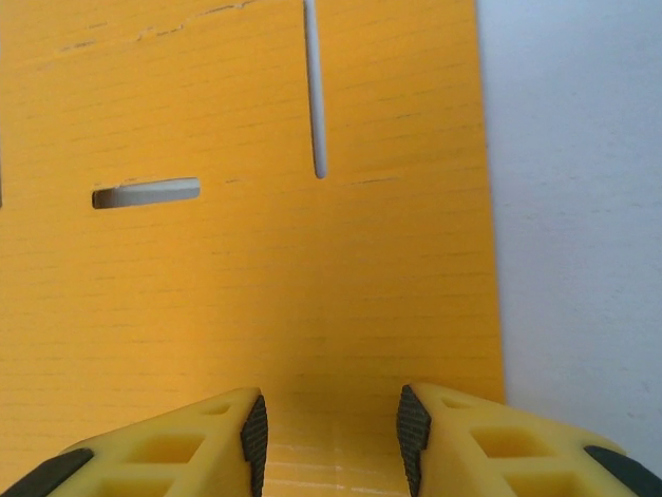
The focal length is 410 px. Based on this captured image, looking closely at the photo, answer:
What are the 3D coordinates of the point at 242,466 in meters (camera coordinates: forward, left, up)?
(0.074, 0.016, -0.040)

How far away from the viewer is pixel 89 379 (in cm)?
11.8

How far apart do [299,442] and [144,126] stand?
0.09 metres

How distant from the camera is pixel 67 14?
124mm

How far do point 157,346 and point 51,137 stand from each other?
7.1 cm

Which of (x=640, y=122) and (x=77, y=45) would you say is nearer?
(x=640, y=122)

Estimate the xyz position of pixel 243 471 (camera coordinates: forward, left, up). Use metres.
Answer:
(0.075, 0.016, -0.041)

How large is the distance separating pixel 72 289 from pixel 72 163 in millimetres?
37

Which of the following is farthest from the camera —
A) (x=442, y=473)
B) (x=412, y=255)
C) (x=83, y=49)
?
(x=83, y=49)

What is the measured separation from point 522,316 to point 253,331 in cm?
6.2

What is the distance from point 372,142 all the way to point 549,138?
3.6 centimetres

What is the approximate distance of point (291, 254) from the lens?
9.8 cm

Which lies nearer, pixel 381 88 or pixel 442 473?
pixel 442 473

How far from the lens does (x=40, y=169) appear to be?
0.406 ft

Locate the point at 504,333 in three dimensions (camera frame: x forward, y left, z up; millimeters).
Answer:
(85, -36, -18)

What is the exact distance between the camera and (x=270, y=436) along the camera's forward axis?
0.326ft

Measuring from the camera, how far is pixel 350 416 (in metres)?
0.10

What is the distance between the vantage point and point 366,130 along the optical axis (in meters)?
0.09

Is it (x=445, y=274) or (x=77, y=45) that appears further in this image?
(x=77, y=45)

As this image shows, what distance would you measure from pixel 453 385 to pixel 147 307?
8.0 centimetres

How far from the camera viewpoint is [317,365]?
0.10 meters

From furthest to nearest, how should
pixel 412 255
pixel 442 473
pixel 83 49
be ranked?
pixel 83 49 → pixel 412 255 → pixel 442 473

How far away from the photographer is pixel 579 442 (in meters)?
0.06
